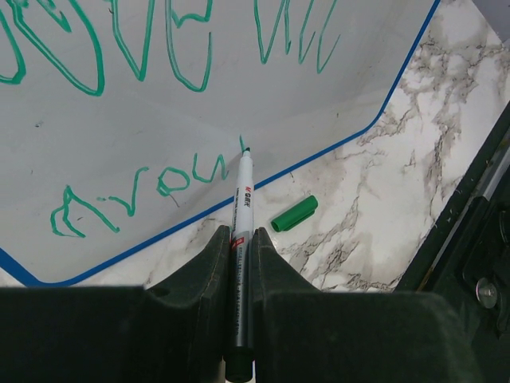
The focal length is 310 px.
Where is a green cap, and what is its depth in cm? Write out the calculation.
Location: (300, 211)
Endpoints: (274, 229), (317, 201)
Size in pixels = √((317 − 274)² + (229 − 201)²) = 51 px
Physical size ≈ 4.3 cm
Distance = focal length × physical size / size in pixels = 310 × 4.3 / 51 = 26.1 cm
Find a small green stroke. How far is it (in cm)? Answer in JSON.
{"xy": [68, 197], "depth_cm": 14.0}
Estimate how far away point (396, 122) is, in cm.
32.4
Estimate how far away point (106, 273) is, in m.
0.195
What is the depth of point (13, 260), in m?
0.145
